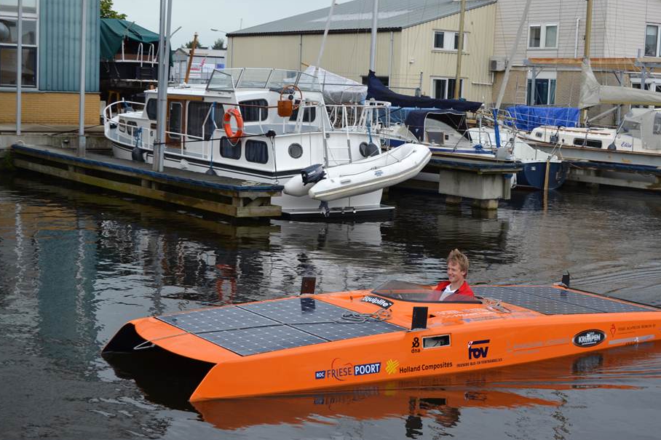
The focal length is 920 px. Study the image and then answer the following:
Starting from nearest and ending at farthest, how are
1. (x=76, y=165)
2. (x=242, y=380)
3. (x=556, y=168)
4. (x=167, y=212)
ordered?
(x=242, y=380) → (x=167, y=212) → (x=76, y=165) → (x=556, y=168)

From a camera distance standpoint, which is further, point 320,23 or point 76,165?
point 320,23

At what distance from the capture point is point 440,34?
1701 inches

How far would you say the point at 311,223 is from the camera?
20942mm

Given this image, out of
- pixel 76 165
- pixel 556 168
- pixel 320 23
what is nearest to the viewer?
pixel 76 165

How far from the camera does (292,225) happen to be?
67.1 ft

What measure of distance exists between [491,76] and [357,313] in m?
36.9

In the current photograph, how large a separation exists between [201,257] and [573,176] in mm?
19238

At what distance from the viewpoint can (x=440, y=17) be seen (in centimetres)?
4284

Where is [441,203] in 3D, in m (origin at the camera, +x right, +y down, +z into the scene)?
(3.16, -0.48, 26.29)

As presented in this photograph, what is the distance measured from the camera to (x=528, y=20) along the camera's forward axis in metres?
44.2

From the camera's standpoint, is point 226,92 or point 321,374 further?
point 226,92

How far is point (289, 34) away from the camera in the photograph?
47.4 metres

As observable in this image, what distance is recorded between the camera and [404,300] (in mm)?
10669

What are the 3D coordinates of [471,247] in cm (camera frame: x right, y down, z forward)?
(285, 56, 1869)

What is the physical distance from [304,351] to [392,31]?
34124 mm

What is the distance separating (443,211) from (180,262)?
10586 millimetres

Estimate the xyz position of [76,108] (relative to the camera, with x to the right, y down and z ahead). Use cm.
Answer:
(-843, -373, 3081)

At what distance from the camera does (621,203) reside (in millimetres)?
27662

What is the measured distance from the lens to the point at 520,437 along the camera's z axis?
8.49 metres

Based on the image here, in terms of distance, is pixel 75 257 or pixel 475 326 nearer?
pixel 475 326

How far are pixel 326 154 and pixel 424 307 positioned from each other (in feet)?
40.7

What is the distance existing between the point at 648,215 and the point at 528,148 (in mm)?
6667
